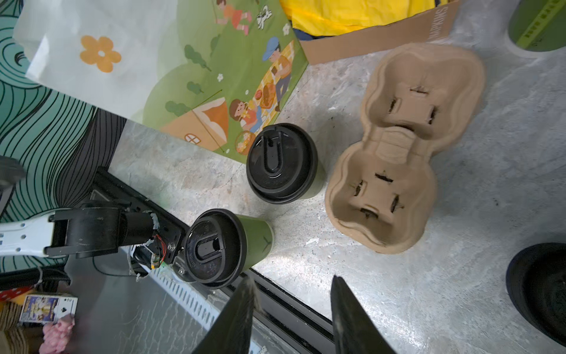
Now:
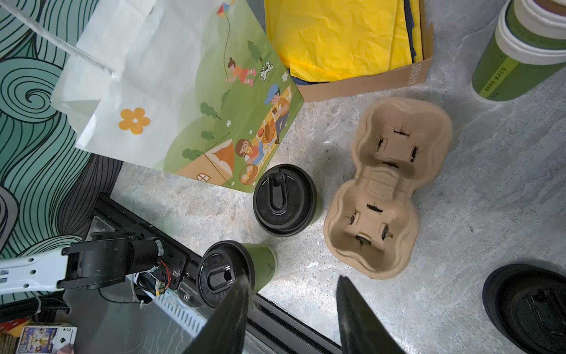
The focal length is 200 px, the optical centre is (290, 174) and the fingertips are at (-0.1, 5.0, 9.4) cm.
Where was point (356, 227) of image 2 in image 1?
[361, 199]
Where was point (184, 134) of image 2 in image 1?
[166, 81]
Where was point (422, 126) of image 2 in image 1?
[446, 80]
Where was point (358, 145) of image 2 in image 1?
[367, 102]
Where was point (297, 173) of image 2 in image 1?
[295, 132]
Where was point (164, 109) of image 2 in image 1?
[139, 46]
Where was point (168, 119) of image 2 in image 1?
[145, 59]
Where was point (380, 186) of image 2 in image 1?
[392, 148]
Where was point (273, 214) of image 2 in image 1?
[267, 177]
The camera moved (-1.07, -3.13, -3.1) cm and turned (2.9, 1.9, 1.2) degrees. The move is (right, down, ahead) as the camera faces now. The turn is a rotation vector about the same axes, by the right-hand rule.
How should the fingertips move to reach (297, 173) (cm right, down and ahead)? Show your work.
Match in image 1: (295, 132)
Lens distortion: small, but non-square pixels can throw off triangulation
Estimated depth ≈ 25.4 cm
Right of the camera = (x − centre x) × depth / focal length = (297 − 290) × 25.4 / 200 = 0.9 cm
Down from the camera = (y − centre y) × depth / focal length = (173 − 174) × 25.4 / 200 = -0.1 cm
From the fingertips = (right, down, depth) − fingertips = (0.9, -0.1, 25.4) − (-0.1, 5.0, 9.4) = (1.0, -5.1, 16.0) cm
If I closed now, would that point be between the fingertips? no
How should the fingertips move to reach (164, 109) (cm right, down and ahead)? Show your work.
Match in image 1: (139, 46)
Lens distortion: small
With the camera's turn undone = (139, 46) rotated by (-2.9, -1.9, -1.2) degrees = (131, 60)
Disparity in y = 60 − 109 = -49 px
Pixels from centre = 60 − 174 = -114 px
Depth = (focal length × move down − pixels from centre × move ahead) / disparity = (200 × (-3.13) − (-114) × (-3.1)) / (-49) = (-626 − 353.4) / (-49) = -979.4 / (-49) = 20.0 cm
Right of the camera ≈ -12.7 cm
Down from the camera ≈ -6.1 cm
From the fingertips = (right, down, depth) − fingertips = (-12.7, -6.1, 20.0) − (-0.1, 5.0, 9.4) = (-12.6, -11.1, 10.6) cm
If I closed now, would that point be between the fingertips? no
